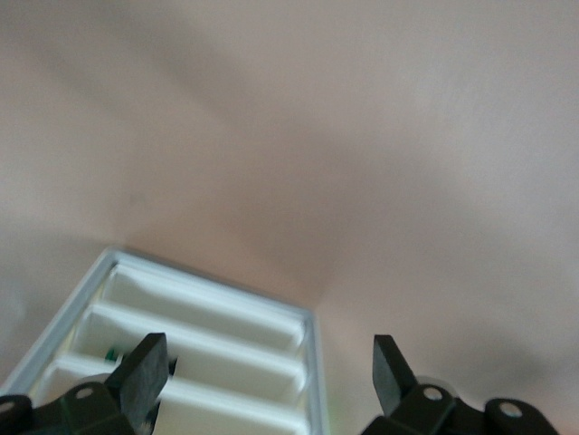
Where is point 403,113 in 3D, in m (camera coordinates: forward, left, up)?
(0.350, -0.111, 0.108)

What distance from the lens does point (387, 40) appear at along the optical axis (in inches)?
12.44

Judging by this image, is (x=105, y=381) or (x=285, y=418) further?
(x=285, y=418)

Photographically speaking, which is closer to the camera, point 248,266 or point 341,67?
point 341,67

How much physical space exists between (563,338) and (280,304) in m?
0.425

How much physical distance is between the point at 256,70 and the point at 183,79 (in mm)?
72

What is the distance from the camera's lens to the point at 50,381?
1.020 ft

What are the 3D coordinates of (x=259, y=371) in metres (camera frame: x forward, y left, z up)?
(0.426, 0.040, -0.182)

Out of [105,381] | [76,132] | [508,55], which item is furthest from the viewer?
[76,132]

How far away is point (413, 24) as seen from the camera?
12.18 inches

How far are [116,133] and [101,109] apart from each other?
27 millimetres

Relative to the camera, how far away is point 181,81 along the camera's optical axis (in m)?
0.337

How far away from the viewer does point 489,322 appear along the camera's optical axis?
0.500 metres

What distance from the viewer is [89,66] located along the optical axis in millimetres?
331

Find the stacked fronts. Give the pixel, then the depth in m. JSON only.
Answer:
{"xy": [199, 318], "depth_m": 0.464}

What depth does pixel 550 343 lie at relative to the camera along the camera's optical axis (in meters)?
0.521

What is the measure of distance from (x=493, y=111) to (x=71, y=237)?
0.501 metres

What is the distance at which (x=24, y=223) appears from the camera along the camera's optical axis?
0.423 m
